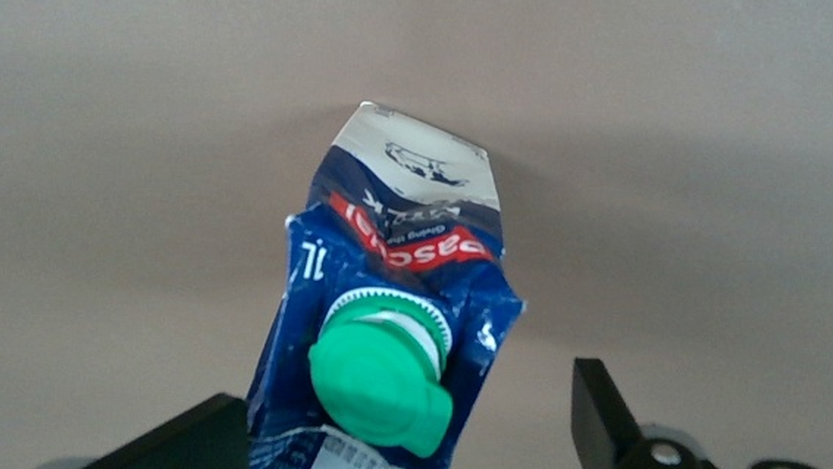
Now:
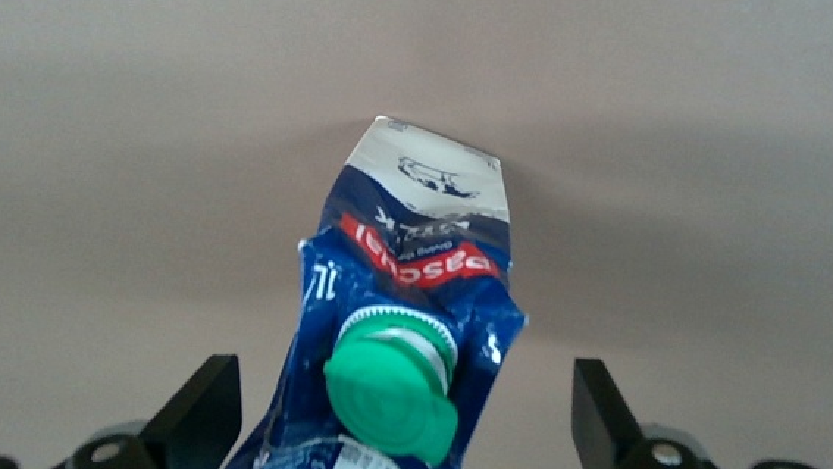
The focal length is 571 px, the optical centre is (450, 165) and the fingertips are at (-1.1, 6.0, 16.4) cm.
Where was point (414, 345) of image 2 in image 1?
[406, 329]
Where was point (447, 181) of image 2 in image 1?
[435, 168]
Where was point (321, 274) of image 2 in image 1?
[309, 252]
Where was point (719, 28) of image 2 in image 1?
[710, 24]
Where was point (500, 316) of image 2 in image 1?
[496, 302]
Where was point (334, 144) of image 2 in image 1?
[316, 130]
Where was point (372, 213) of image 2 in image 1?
[360, 195]
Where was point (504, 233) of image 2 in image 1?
[496, 220]
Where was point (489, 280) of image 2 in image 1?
[485, 264]
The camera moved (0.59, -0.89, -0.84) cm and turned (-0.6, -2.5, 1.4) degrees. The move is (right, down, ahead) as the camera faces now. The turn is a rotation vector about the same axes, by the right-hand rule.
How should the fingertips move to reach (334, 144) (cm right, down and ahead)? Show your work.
Same point in image 1: (316, 130)
Lens distortion: small
Without the rotation = (316, 130) rotated by (0.6, 2.5, -1.4) degrees = (341, 127)
Parallax in y = 127 - 144 = -17 px
Pixels from centre = 127 - 165 = -38 px
Depth = (focal length · move down - pixels from centre · move ahead) / parallax = (571 · (-0.89) - (-38) · (-0.84)) / (-17) = (-508.19 - 31.92) / (-17) = -540.11 / (-17) = 31.8 cm
Right of the camera = (x - centre x) · depth / focal length = (334 - 450) · 31.8 / 571 = -6.5 cm
Down from the camera = (y - centre y) · depth / focal length = (144 - 165) · 31.8 / 571 = -1.2 cm
Offset = (right, down, depth) - fingertips = (-6.5, -1.2, 31.8) - (-1.1, 6.0, 16.4) = (-5.4, -7.2, 15.4) cm
Would the fingertips close on that exact spot? no
